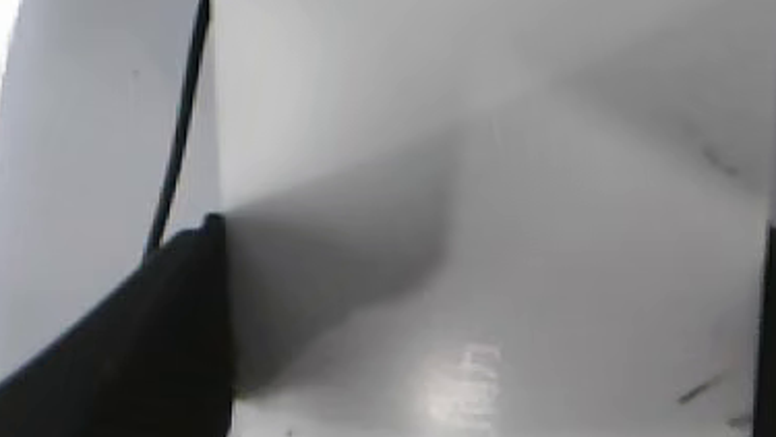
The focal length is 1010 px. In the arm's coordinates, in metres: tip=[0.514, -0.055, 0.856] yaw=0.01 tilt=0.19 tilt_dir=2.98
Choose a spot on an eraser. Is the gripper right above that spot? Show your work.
Eraser: at (491, 224)
Spot straight below the gripper: (485, 295)
Offset right in the picture ≈ 0.002 m
Offset up in the picture ≈ 0.015 m
Picture right, in the arm's axes = (cos(yaw), sin(yaw)) = (cos(0.01), sin(0.01)) = (1.000, 0.010)
Picture up, in the arm's axes = (-sin(yaw), cos(yaw)) = (-0.010, 1.000)
Move = offset right × picture right + offset up × picture up = 0.002 × (1.000, 0.010) + 0.015 × (-0.010, 1.000) = (0.002, 0.015) m
Goal = tip + move = (0.514, -0.055) + (0.002, 0.015) = (0.516, -0.040) m
Length of the move = √(0.002² + 0.015²) = 0.015 m
Lined up (within 0.02 m)? 0.015 < 0.02, so yes
